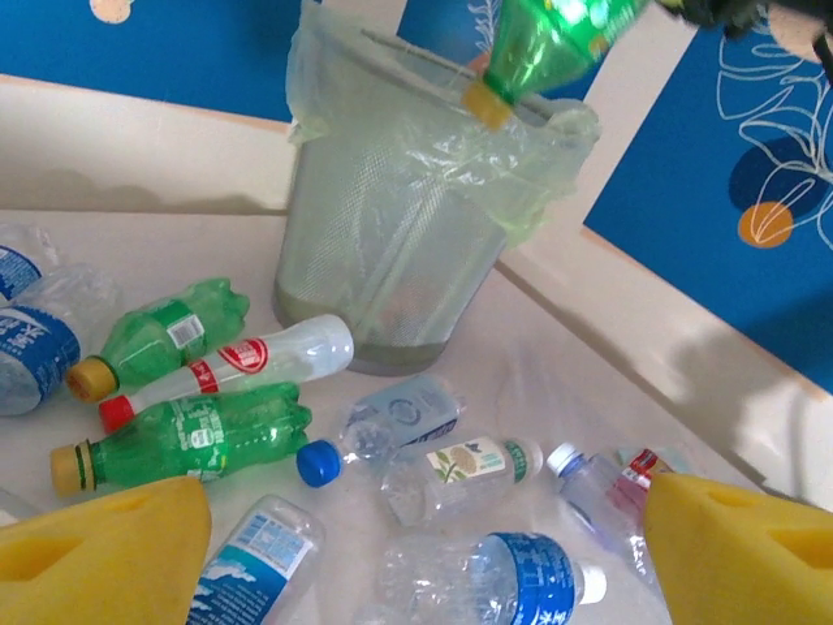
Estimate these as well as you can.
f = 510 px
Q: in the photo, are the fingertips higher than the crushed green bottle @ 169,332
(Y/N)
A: N.
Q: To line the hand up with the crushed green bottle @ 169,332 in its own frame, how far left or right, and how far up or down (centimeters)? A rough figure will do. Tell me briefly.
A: Move 20cm to the left and 11cm down.
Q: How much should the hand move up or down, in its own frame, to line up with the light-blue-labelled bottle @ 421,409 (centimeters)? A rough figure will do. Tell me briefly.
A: The gripper should go 19cm down.
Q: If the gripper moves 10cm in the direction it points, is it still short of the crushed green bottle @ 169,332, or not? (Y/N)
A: Y
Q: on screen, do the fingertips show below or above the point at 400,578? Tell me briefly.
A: In the photo, the fingertips are above the point at 400,578.
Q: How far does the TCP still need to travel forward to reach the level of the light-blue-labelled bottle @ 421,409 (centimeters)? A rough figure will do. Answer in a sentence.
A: The fingertips would draw even with the light-blue-labelled bottle @ 421,409 after a forward move of 28cm.
